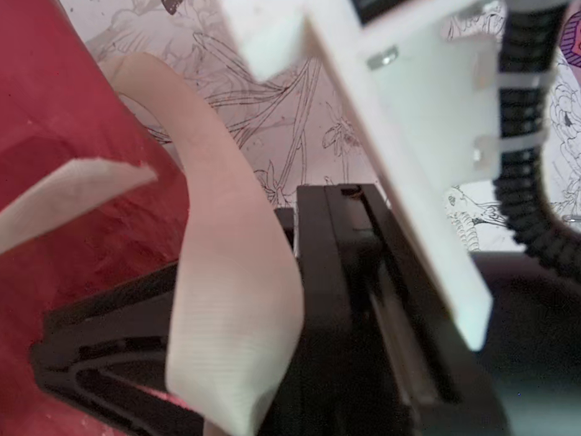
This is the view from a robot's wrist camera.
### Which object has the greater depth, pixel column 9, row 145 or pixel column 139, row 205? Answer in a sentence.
Pixel column 139, row 205 is deeper.

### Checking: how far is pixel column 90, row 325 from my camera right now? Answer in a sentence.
That's 10.4 cm.

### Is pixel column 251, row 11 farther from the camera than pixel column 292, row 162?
Nope.

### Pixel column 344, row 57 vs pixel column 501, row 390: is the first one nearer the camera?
Yep.

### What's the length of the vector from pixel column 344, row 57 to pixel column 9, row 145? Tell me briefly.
Roughly 10.6 cm.

